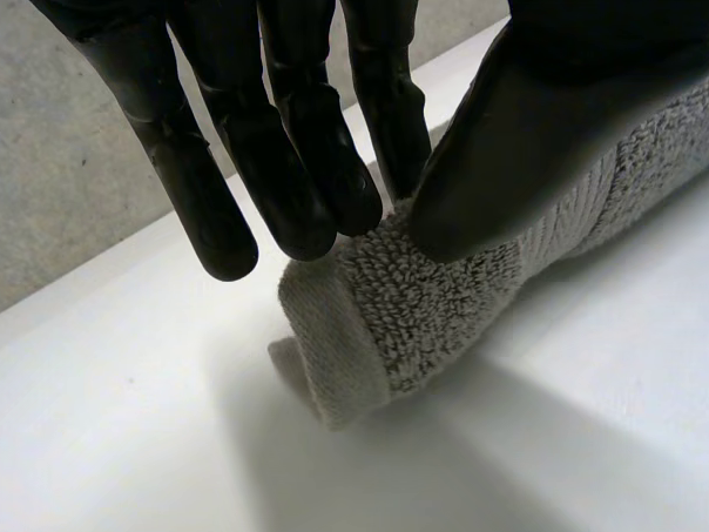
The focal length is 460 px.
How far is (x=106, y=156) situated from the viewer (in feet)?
1.808

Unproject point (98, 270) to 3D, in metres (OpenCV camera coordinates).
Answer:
(-0.280, 0.005, 0.506)

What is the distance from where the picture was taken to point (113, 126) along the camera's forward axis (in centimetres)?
54.7

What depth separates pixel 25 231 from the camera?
0.532m

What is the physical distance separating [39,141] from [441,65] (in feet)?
1.730

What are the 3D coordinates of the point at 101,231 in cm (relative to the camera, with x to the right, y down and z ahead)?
(-31.0, -4.2, 56.8)

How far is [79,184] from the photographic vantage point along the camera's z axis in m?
0.545

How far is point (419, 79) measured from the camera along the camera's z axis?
649 mm

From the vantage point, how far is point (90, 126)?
53.7 cm

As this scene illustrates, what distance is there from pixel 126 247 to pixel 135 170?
0.099 metres

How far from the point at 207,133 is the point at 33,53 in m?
0.192

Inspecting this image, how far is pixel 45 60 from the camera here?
50.2 centimetres

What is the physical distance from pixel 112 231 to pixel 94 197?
45mm

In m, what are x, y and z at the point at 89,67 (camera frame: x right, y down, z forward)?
(-0.298, -0.224, 0.521)

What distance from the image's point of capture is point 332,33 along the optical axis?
64.1 cm

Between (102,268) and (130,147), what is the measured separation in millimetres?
156

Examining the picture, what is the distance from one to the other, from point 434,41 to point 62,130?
0.536 m

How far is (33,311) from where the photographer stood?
0.475 meters
